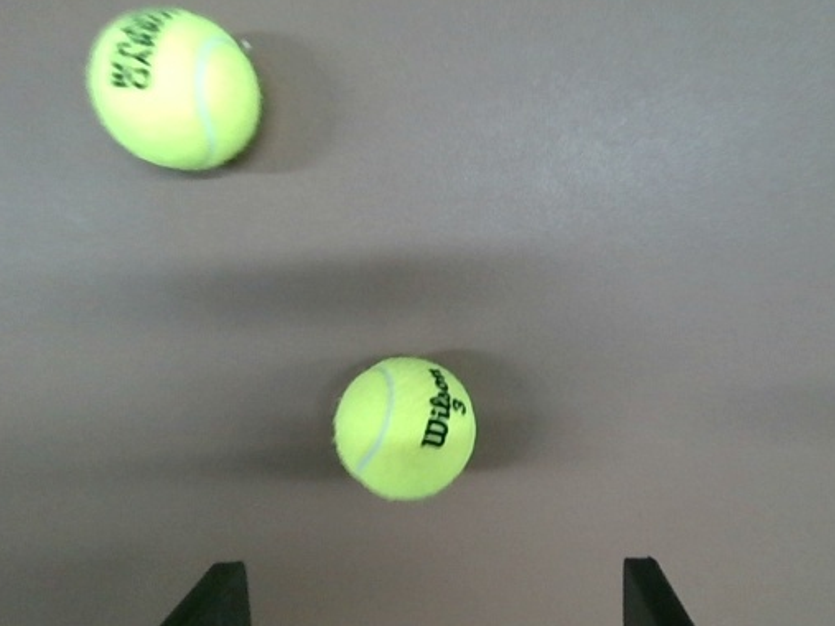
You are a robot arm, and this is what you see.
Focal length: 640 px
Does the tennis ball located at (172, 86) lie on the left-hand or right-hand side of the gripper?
left
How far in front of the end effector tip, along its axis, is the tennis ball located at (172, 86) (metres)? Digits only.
0.113
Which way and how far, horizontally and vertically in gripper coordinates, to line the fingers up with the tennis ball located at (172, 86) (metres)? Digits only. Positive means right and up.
(-0.113, 0.151)
